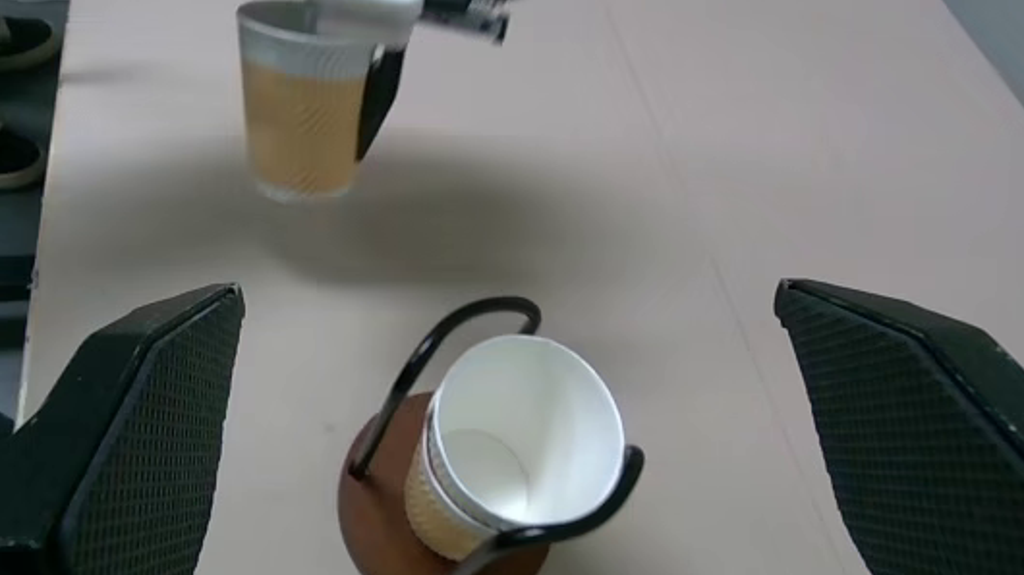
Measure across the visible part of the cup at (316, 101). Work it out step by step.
Real size ≈ 4.9 cm
Edge pixels: (244, 101), (362, 101)
Size in pixels = 362 − 244 = 118 px
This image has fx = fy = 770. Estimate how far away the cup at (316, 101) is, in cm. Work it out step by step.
Depth = focal length × real size ÷ size in pixels = 770 × 4.9 ÷ 118 = 32.0 cm
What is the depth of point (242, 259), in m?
0.41
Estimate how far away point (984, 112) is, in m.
0.64
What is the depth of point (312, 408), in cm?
37.4
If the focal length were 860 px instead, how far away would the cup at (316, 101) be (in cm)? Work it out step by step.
Depth = focal length × real size ÷ size in pixels = 860 × 4.9 ÷ 118 = 35.7 cm
